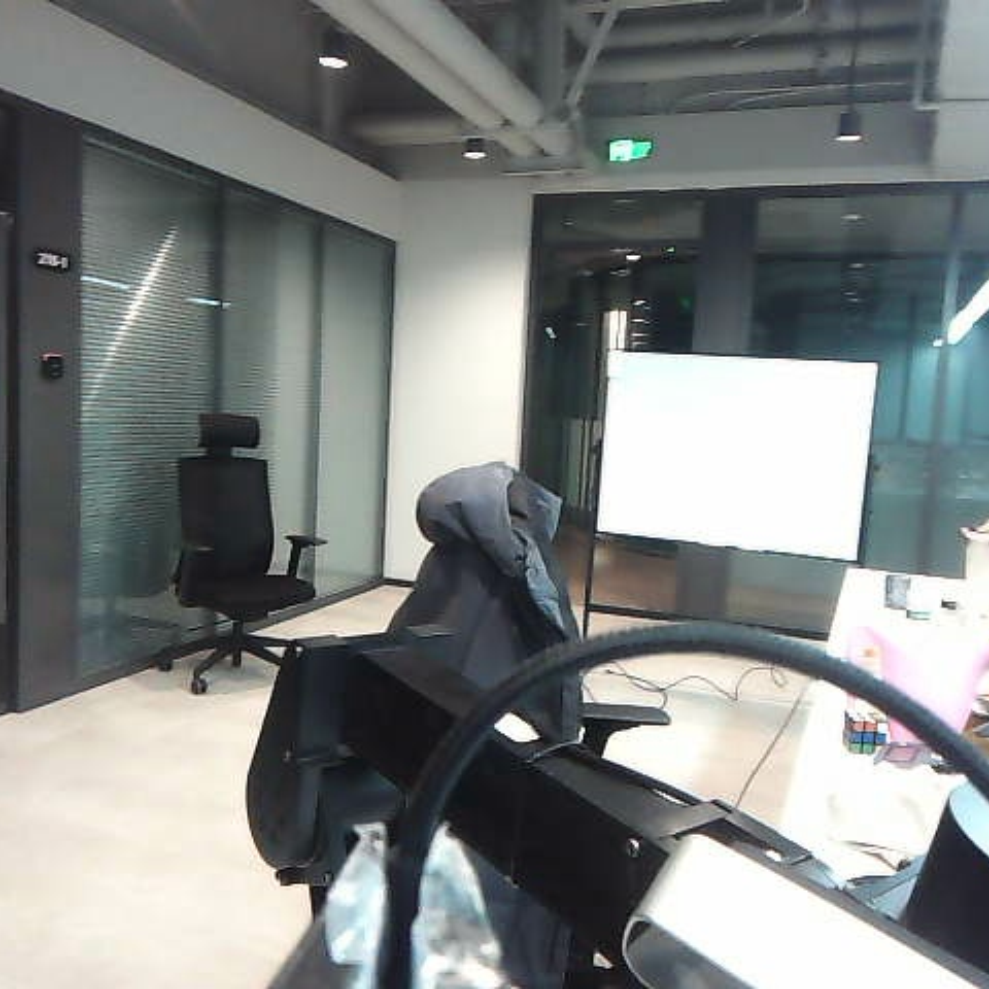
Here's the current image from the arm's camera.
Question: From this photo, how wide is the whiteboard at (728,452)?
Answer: The span of the whiteboard at (728,452) from edge to edge is 80.1 cm.

